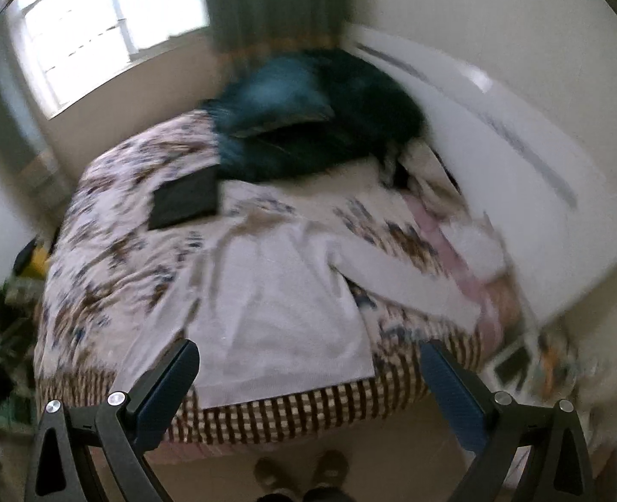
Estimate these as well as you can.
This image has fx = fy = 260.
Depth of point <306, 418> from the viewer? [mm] ~501 millimetres
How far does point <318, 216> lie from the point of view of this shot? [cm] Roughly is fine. ~82 centimetres
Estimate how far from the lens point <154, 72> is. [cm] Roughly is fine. ~128 centimetres
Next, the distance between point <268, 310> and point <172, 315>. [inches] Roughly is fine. ~11 inches
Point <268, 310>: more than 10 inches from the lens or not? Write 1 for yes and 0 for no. 1
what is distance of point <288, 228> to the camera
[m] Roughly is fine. ~0.79 metres
